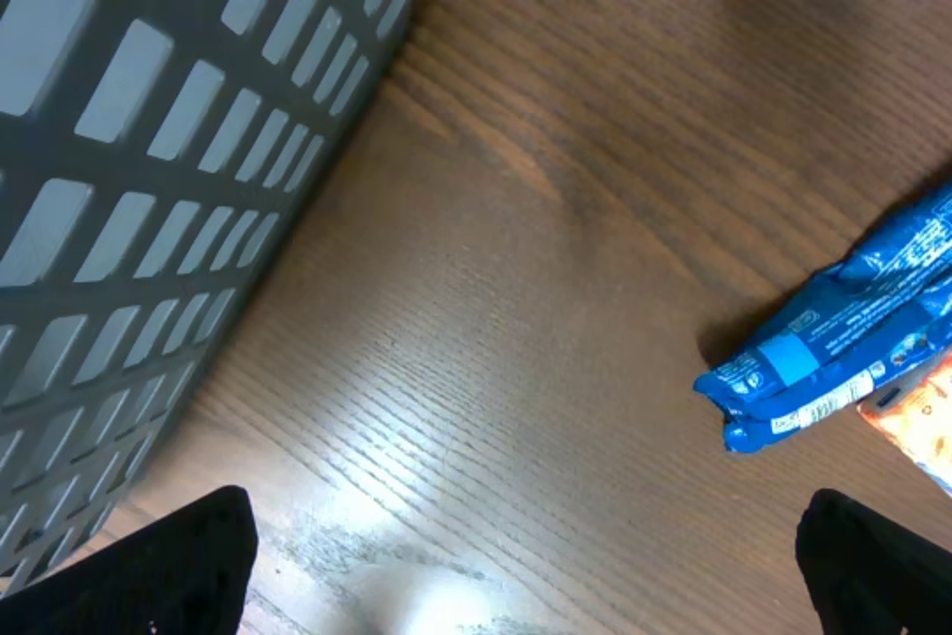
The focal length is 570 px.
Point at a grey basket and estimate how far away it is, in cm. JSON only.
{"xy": [156, 113], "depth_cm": 13.2}
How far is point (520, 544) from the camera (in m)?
0.293
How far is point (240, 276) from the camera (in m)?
0.243
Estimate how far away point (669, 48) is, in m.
0.274
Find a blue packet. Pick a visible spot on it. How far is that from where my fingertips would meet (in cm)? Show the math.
Where the fingertips would meet: pixel (516, 521), depth: about 9.5 cm
Blue packet: pixel (880, 311), depth: about 25.5 cm
Forward = object depth - fingertip depth = 25.5 - 9.5 = 16.0 cm
Right of the fingertips: about 16.1 cm
Down from the fingertips: about -3.7 cm
Total distance = sqrt(forward^2 + right^2 + down^2) = sqrt(16.0^2 + 16.1^2 + (-3.7)^2) = 23.0 cm
